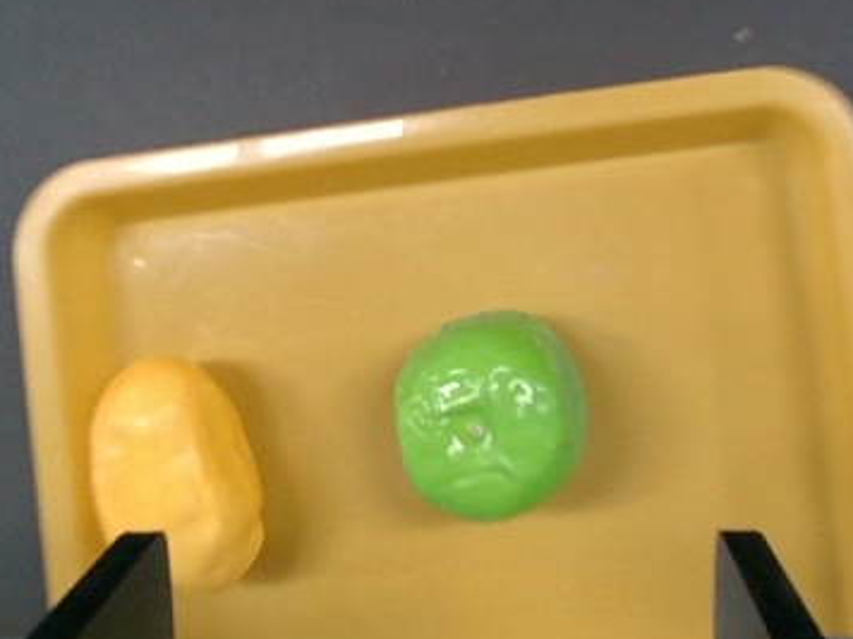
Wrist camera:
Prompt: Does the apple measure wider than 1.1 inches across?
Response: yes

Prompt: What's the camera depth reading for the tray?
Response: 14.0 inches

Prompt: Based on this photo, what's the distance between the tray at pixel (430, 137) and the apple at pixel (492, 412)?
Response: 4.4 inches

